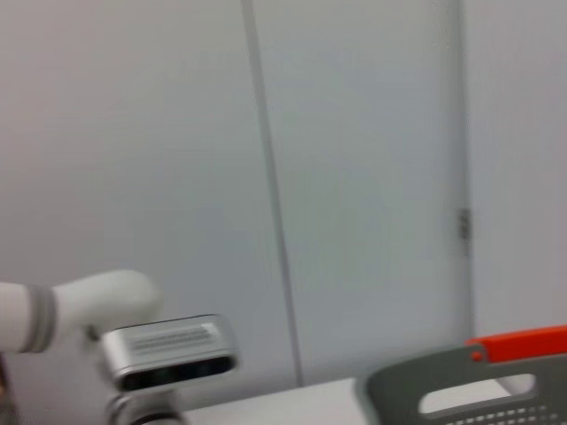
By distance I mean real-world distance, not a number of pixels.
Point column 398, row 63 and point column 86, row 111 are 394 mm apart.
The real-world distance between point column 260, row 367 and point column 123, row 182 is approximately 332 mm.
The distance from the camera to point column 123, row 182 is 722 mm.
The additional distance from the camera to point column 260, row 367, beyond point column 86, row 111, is 140 mm.
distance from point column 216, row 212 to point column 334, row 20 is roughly 287 mm
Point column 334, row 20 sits 708 mm from the camera.
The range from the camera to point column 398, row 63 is 734 mm.
